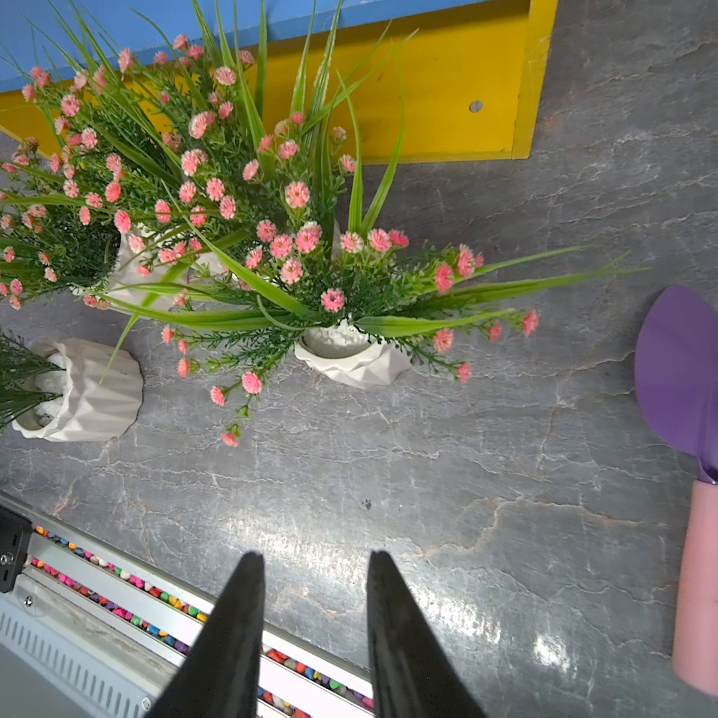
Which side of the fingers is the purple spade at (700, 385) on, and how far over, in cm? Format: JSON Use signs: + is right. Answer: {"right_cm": 21.8}
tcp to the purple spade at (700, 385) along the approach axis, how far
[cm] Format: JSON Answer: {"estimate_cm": 13.4}
